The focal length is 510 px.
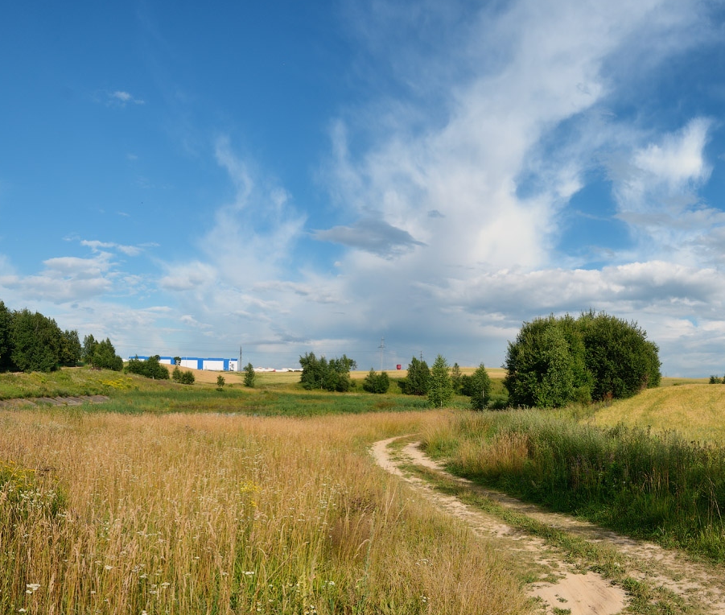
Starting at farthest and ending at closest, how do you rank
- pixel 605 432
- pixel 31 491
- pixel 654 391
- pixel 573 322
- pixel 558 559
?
pixel 573 322
pixel 654 391
pixel 605 432
pixel 558 559
pixel 31 491

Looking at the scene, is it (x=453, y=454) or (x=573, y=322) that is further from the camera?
(x=573, y=322)

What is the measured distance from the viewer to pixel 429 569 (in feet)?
15.6

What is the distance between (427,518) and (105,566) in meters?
4.52

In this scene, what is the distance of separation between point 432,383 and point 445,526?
115 feet

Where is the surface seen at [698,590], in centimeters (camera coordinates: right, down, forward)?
(377, 317, 567)

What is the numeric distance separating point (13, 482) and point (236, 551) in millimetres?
2602

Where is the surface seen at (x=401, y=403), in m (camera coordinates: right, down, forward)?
(4.64, 11.46, 60.34)

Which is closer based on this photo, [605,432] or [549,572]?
[549,572]

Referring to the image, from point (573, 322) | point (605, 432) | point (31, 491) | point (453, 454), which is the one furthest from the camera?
point (573, 322)

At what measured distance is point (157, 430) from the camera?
1417 centimetres

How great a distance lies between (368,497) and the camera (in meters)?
8.03

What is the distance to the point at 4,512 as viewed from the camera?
16.2ft

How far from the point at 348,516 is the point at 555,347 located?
26288 millimetres

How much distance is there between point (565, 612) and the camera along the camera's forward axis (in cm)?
518

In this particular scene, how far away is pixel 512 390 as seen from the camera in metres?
32.3

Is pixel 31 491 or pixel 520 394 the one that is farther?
pixel 520 394

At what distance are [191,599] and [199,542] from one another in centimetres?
99

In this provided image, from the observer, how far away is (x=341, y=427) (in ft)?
69.4

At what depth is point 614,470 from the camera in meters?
10.5

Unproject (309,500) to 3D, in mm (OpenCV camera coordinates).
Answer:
(-706, 2592, 6903)

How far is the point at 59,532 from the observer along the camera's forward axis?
178 inches

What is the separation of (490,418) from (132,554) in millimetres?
17911
